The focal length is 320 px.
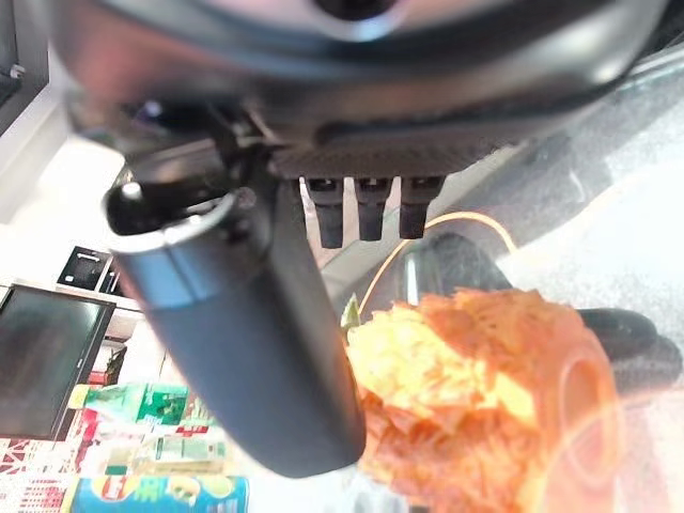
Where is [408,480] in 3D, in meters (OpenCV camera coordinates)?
(0.022, 0.070, 0.107)

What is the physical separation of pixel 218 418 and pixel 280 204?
0.164 ft

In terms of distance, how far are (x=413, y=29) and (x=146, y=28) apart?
34mm

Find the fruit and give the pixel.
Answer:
[481,397]

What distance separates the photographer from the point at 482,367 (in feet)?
0.375

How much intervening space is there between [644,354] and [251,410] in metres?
0.165

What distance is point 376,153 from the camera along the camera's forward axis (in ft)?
0.207

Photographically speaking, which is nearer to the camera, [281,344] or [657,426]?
[281,344]

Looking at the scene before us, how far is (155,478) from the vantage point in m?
0.361

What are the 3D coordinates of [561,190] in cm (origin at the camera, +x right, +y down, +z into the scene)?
(13.4, -4.6, 19.7)

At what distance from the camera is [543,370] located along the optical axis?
0.366 feet

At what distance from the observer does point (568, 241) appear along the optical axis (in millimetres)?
184

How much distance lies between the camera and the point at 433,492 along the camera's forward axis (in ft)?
0.344

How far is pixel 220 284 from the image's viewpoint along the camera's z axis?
2.14 inches

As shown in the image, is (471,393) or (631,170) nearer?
(471,393)

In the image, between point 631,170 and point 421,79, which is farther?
point 631,170

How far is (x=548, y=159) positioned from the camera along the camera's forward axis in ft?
0.688

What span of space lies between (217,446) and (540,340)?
1.499ft
